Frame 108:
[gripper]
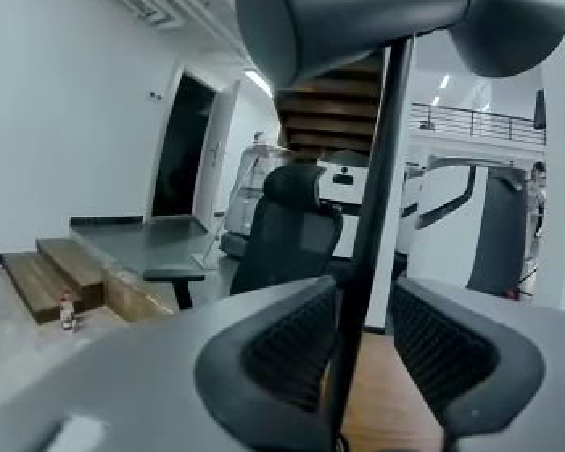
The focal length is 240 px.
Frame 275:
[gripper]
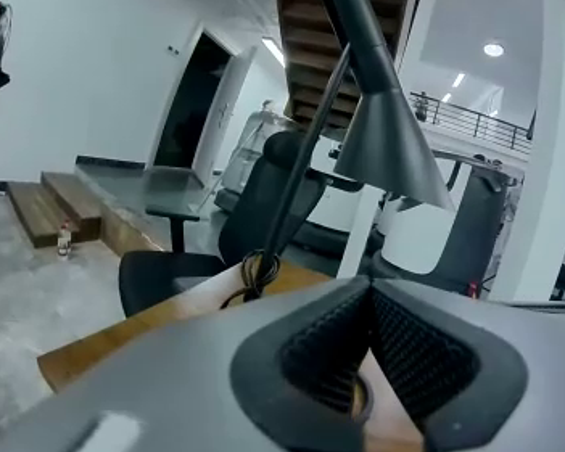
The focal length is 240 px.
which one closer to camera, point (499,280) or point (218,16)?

point (499,280)

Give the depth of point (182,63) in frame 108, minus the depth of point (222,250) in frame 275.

5.3 feet

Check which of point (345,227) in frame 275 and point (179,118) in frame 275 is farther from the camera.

point (179,118) in frame 275

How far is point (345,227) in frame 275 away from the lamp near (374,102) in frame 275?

6.1 feet

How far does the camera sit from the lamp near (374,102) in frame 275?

0.7 feet

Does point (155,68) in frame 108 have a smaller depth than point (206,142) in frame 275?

yes

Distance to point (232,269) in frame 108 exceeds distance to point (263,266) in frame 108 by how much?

3.9 feet

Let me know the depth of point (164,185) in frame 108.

11.2 feet

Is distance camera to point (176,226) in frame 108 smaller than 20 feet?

yes

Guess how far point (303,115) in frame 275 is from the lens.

10.3 feet

